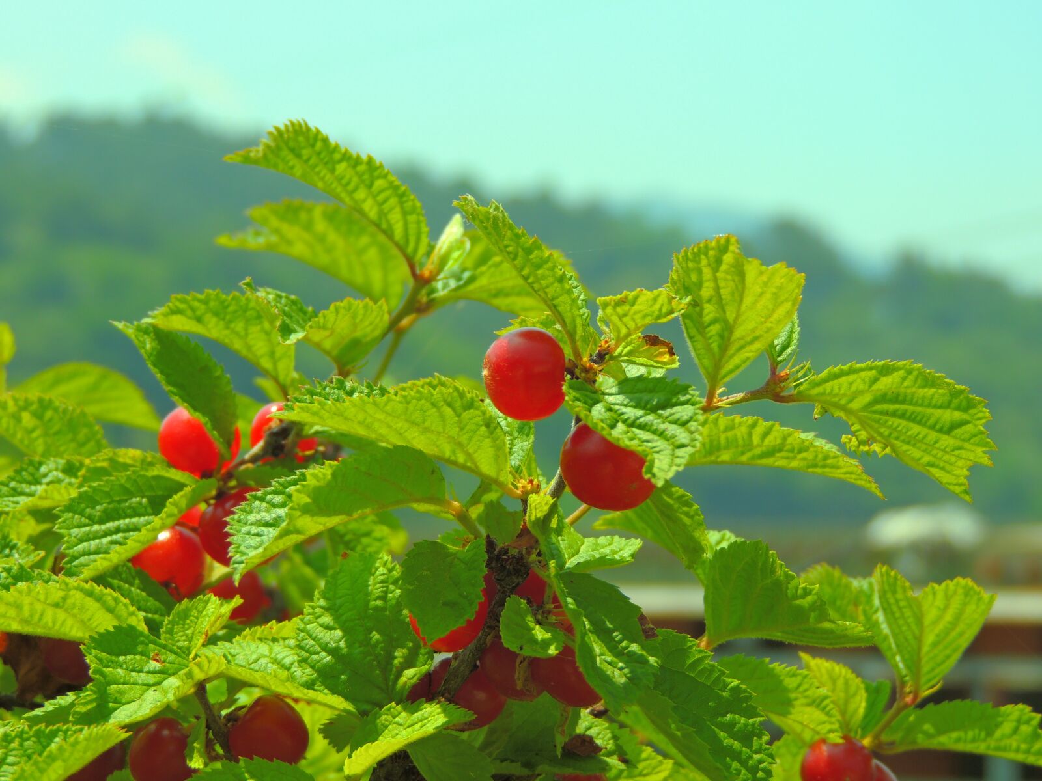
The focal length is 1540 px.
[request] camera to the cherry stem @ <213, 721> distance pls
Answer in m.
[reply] approximately 0.213m
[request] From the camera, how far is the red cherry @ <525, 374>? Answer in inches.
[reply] approximately 7.7in
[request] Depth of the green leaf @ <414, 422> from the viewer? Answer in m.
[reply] approximately 0.193m
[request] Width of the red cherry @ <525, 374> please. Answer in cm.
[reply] approximately 1.2cm
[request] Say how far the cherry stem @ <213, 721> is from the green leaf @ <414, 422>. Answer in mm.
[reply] approximately 55mm
